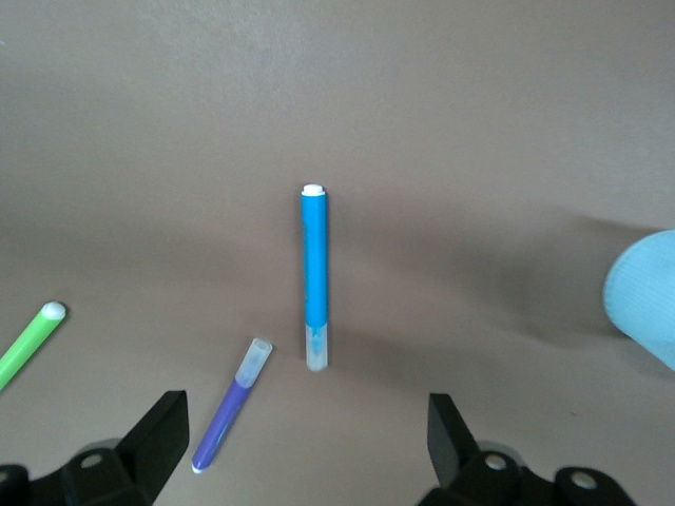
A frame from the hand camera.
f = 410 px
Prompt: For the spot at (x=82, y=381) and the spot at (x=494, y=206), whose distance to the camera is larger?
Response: the spot at (x=82, y=381)

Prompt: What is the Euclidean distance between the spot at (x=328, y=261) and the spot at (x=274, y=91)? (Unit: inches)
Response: 4.5 in

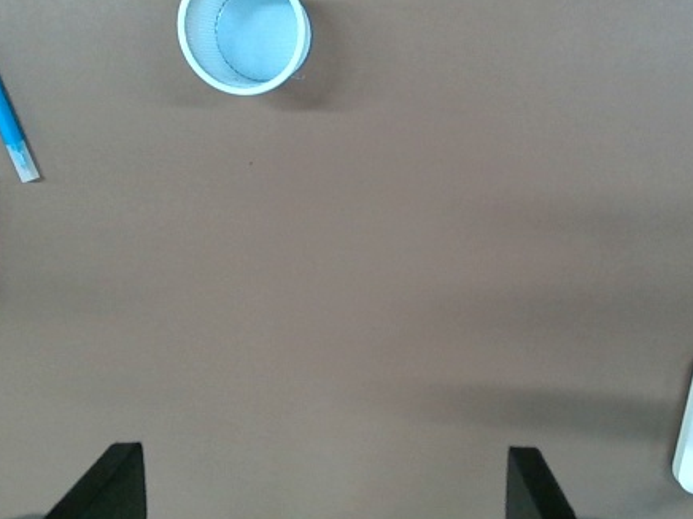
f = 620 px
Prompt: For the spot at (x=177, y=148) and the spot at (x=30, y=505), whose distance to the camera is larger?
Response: the spot at (x=30, y=505)

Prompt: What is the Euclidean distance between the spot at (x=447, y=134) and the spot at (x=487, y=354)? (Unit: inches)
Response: 8.8 in

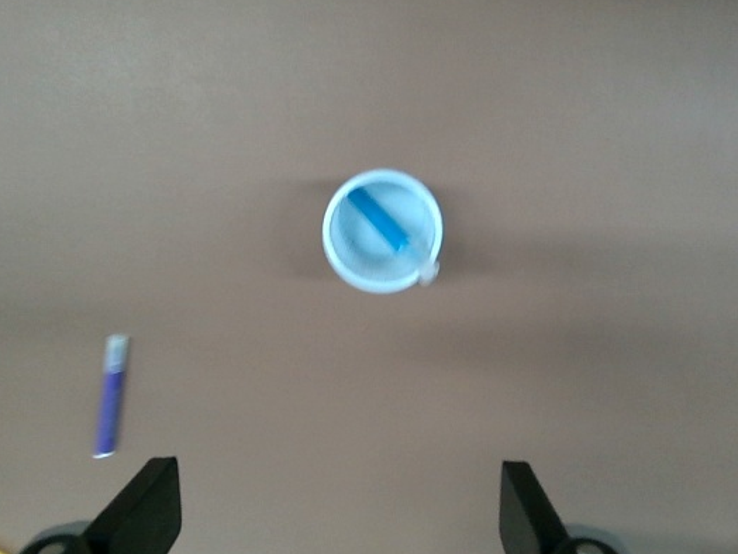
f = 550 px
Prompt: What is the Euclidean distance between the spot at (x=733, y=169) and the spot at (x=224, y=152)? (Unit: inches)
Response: 18.3 in

